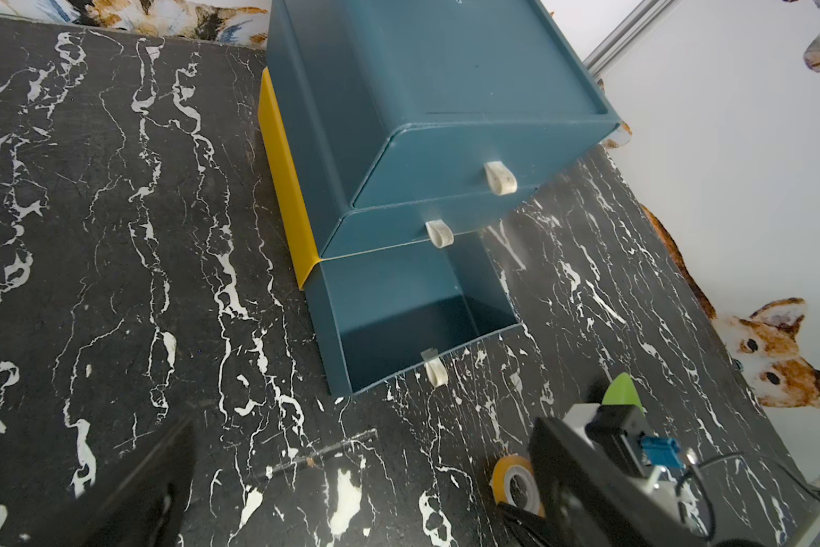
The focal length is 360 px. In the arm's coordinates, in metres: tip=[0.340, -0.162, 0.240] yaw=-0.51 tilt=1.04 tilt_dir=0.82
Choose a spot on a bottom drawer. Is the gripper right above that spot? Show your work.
Bottom drawer: at (403, 300)
Where the gripper would land: (258, 448)
Offset right in the picture: about 0.132 m
Offset up in the picture: about 0.127 m
Picture right, in the arm's axes = (cos(yaw), sin(yaw)) = (cos(-0.51), sin(-0.51)) = (0.873, -0.488)
Picture up, in the arm's axes = (-sin(yaw), cos(yaw)) = (0.488, 0.873)
Move = offset right * picture right + offset up * picture up = 0.132 * (0.873, -0.488) + 0.127 * (0.488, 0.873) = (0.177, 0.046) m
Goal = tip + move = (0.340, -0.162) + (0.177, 0.046) = (0.517, -0.116) m
Distance to move = sqrt(0.177^2 + 0.046^2) = 0.183 m
Lined up (within 0.02 m)? 0.183 >= 0.02, so no
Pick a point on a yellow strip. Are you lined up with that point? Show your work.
Yellow strip: at (276, 145)
Where the gripper would land: (258, 448)
Offset right in the picture: about -0.023 m (measured parallel to the ground, though from here the point appears right of the landing spot)
Offset up in the picture: about 0.238 m
Picture right, in the arm's axes = (cos(yaw), sin(yaw)) = (cos(-0.51), sin(-0.51)) = (0.873, -0.488)
Picture up, in the arm's axes = (-sin(yaw), cos(yaw)) = (0.488, 0.873)
Move = offset right * picture right + offset up * picture up = -0.023 * (0.873, -0.488) + 0.238 * (0.488, 0.873) = (0.096, 0.219) m
Goal = tip + move = (0.340, -0.162) + (0.096, 0.219) = (0.436, 0.057) m
Distance to move = sqrt(0.096^2 + 0.219^2) = 0.239 m
Lined up (within 0.02 m)? 0.239 >= 0.02, so no
